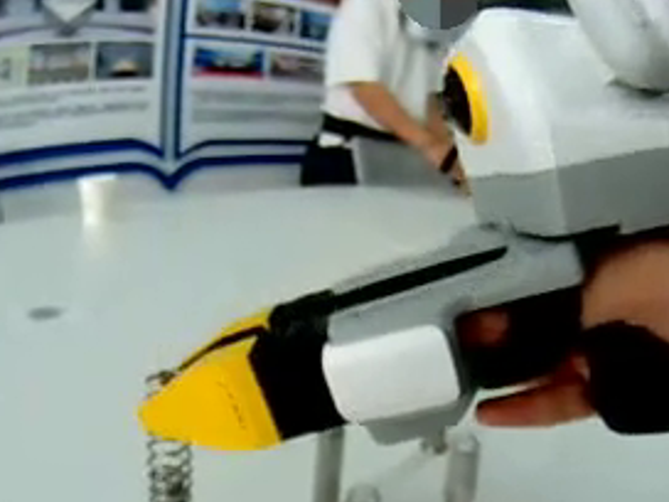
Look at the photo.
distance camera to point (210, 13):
88 inches.
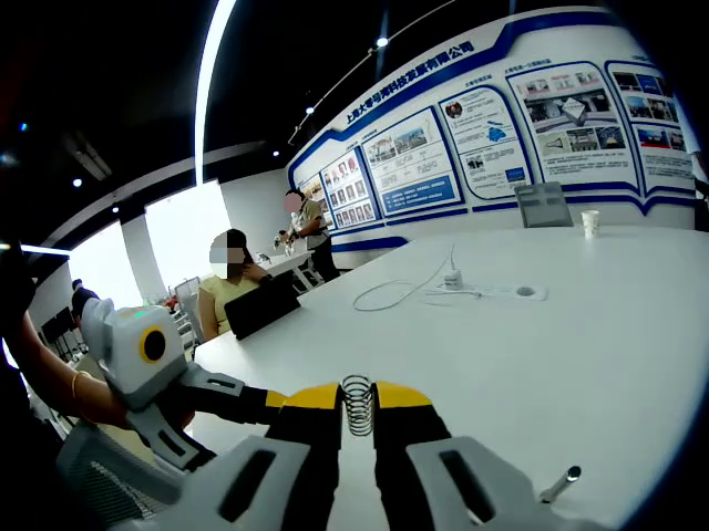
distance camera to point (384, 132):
95 inches.
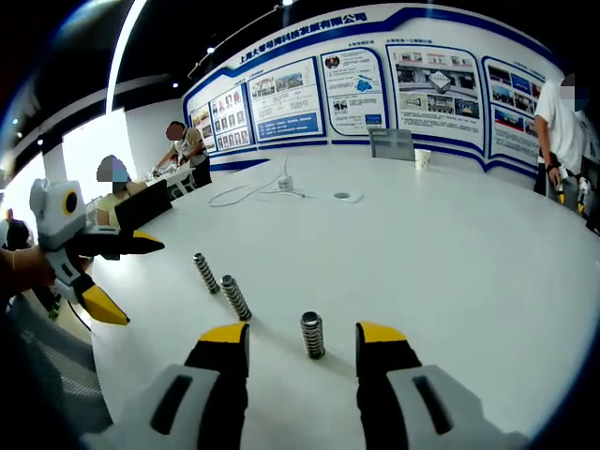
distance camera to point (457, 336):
5 inches.
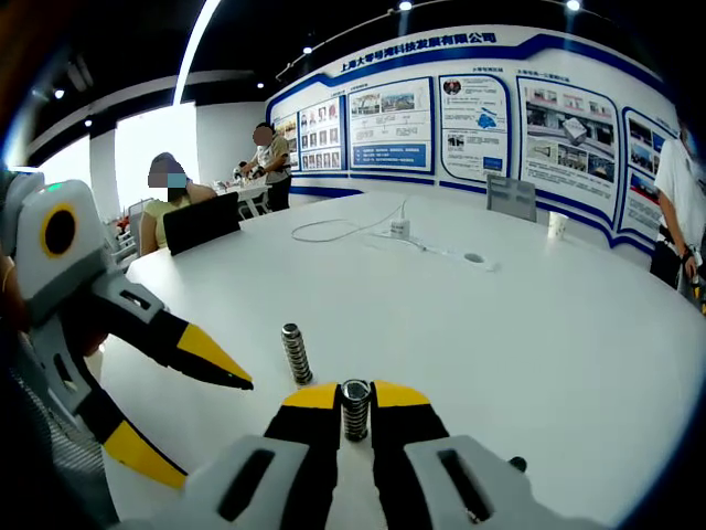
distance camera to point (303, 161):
136 inches.
